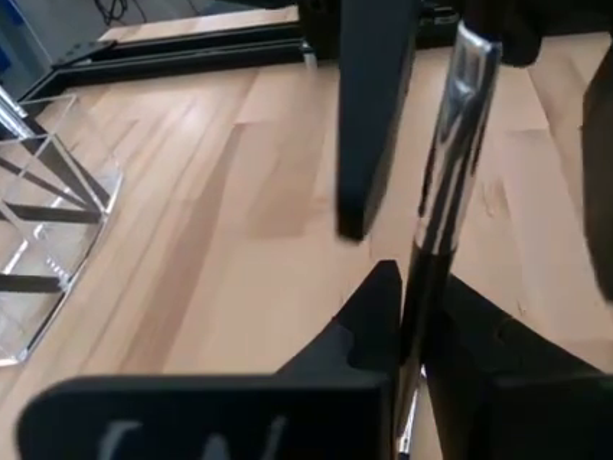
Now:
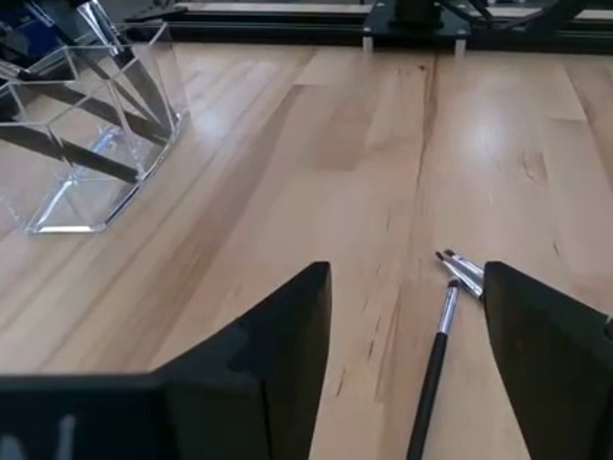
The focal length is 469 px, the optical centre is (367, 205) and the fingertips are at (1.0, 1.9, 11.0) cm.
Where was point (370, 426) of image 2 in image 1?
out of view
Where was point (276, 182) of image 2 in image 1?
[220, 261]
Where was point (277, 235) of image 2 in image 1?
[225, 332]
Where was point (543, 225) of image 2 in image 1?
[506, 280]
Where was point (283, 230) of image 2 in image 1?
[231, 323]
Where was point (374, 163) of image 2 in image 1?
[323, 222]
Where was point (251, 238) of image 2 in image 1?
[197, 340]
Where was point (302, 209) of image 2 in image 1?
[250, 294]
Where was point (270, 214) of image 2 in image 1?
[216, 304]
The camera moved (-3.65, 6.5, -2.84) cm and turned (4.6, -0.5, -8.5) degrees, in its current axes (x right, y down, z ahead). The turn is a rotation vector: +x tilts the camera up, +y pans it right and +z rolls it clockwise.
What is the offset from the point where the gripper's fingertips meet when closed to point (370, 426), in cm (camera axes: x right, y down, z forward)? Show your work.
Match in image 1: out of view, so can't triangulate
Depth by eye ≈ 19.9 cm
Right of the camera = (x − centre x) × depth / focal length = (370 − 367) × 19.9 / 469 = 0.1 cm
Down from the camera = (y − centre y) × depth / focal length = (426 − 205) × 19.9 / 469 = 9.4 cm
From the fingertips = (right, down, depth) − fingertips = (0.1, 9.4, 19.9) − (1.0, 1.9, 11.0) = (-0.9, 7.5, 8.9) cm
Between the fingers? no
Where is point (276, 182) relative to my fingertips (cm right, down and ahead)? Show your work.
Match in image 1: (220, 261)
Lens distortion: small
With the camera's turn undone = (220, 261) rotated by (-4.6, 0.5, 8.5) degrees = (213, 277)
Shift in y = 277 − 182 = 95 px
Pixels from centre = 277 − 205 = 72 px
Depth = (focal length × move down − pixels from centre × move ahead) / shift = (469 × 6.5 − 72 × (-2.84)) / 95 = (3048.5 − (-204.48)) / 95 = 3252.98 / 95 = 34.2 cm
Right of the camera = (x − centre x) × depth / focal length = (276 − 367) × 34.2 / 469 = -6.6 cm
Down from the camera = (y − centre y) × depth / focal length = (182 − 205) × 34.2 / 469 = -1.7 cm
From the fingertips = (right, down, depth) − fingertips = (-6.6, -1.7, 34.2) − (1.0, 1.9, 11.0) = (-7.6, -3.6, 23.2) cm
Between the fingers? no
